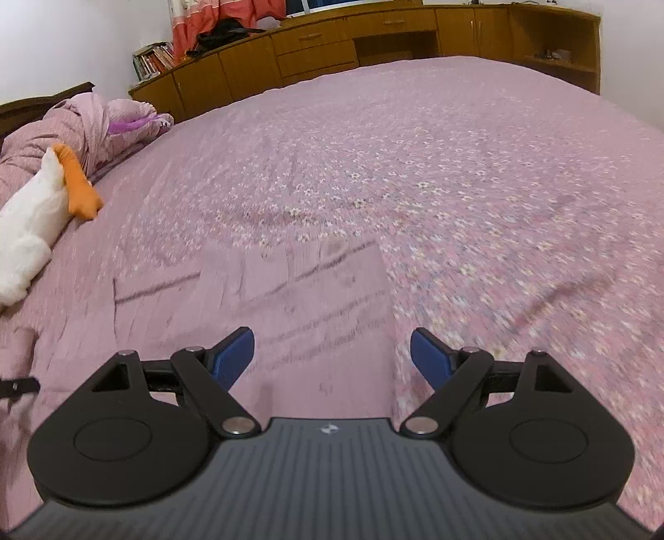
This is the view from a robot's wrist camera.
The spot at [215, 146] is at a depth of 66.2 cm.
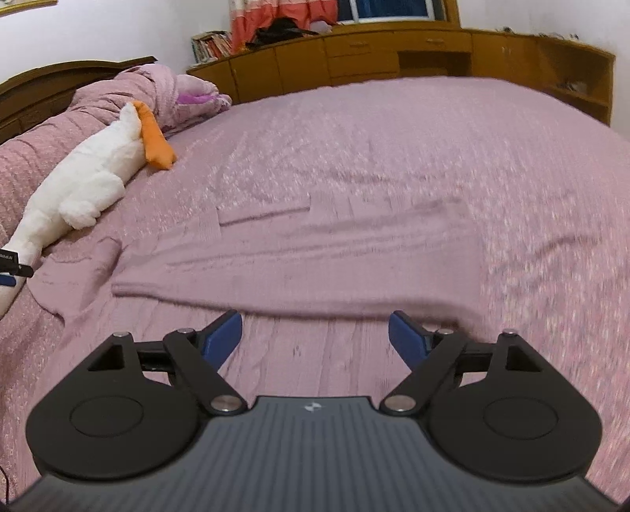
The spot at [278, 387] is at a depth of 19.0 cm.
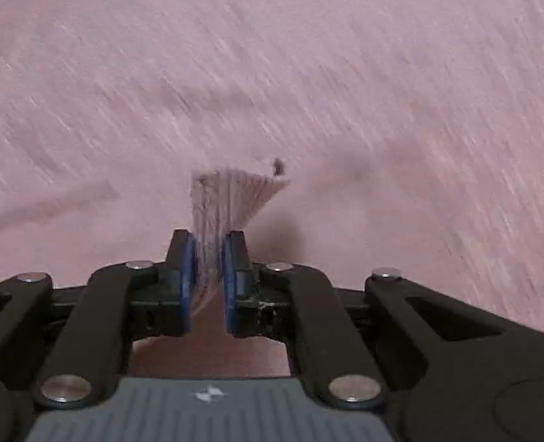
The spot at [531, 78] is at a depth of 27.3 cm.
